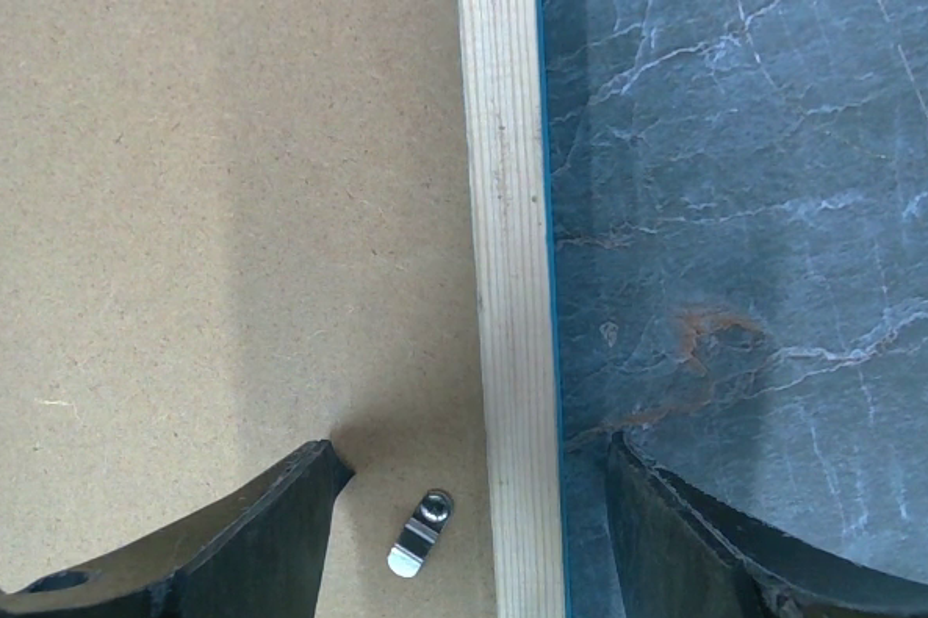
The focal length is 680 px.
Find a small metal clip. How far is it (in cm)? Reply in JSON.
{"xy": [415, 532], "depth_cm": 15.9}
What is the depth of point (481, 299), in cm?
14.4
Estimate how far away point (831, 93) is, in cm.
13.5
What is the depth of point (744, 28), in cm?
13.5
